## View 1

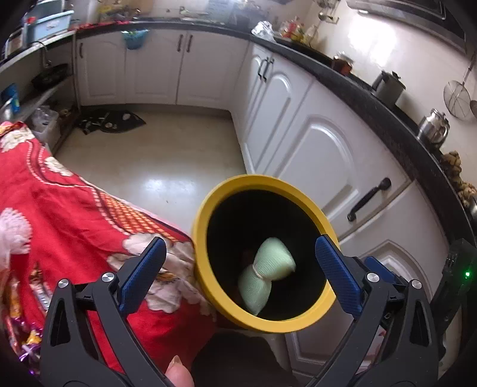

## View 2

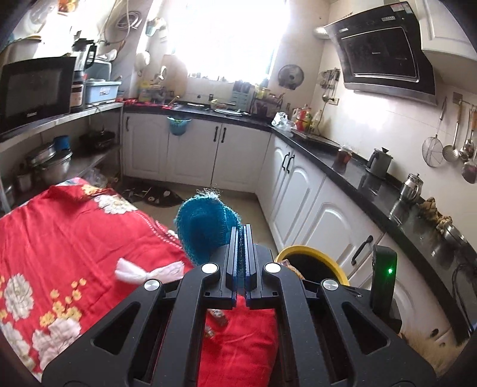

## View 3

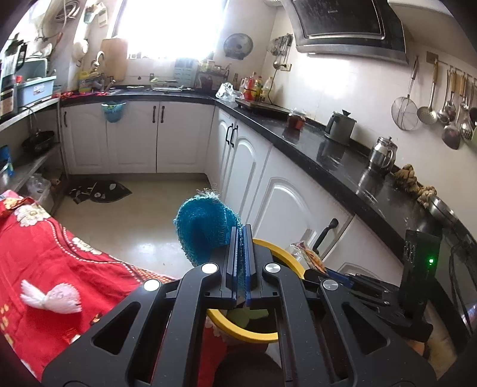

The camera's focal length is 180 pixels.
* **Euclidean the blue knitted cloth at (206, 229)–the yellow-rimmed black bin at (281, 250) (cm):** 40
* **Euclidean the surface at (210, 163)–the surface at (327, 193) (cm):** 110
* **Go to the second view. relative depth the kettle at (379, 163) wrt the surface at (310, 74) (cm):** -87
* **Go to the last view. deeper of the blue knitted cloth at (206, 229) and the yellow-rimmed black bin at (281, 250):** yellow-rimmed black bin
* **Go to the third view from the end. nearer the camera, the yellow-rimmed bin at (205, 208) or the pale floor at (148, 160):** yellow-rimmed bin
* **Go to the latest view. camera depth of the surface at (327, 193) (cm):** 42
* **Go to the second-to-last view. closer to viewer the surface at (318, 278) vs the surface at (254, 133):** surface at (318, 278)
